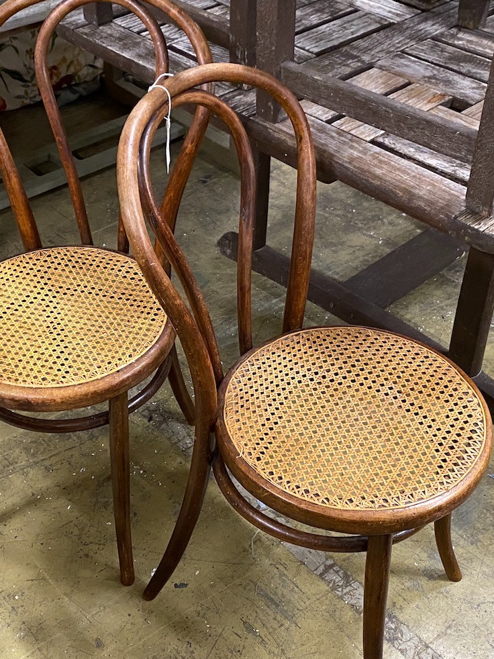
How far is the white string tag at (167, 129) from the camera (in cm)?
119.0
